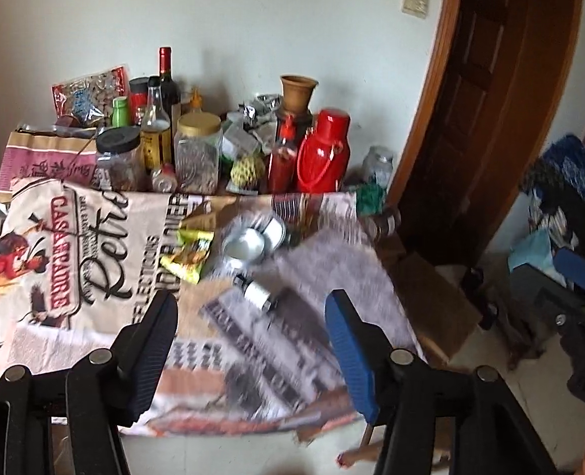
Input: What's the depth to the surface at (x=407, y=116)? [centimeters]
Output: 94.2
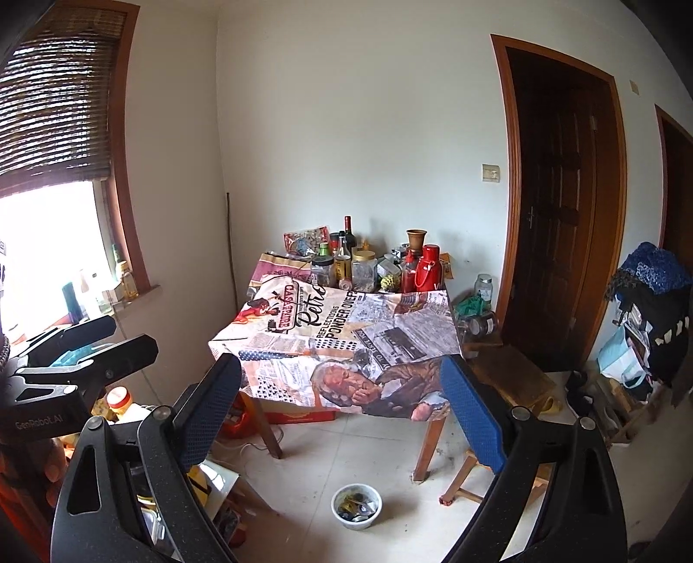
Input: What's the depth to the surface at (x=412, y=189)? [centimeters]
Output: 114.8
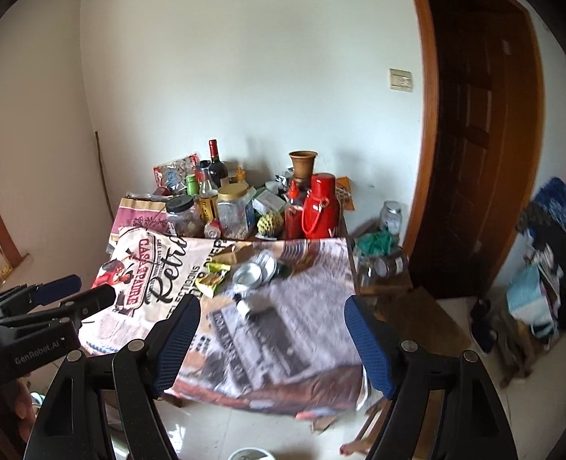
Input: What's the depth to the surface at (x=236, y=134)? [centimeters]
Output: 82.9
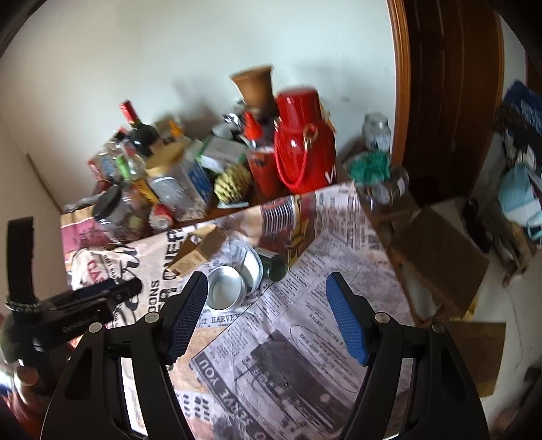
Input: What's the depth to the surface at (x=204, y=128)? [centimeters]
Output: 58.7
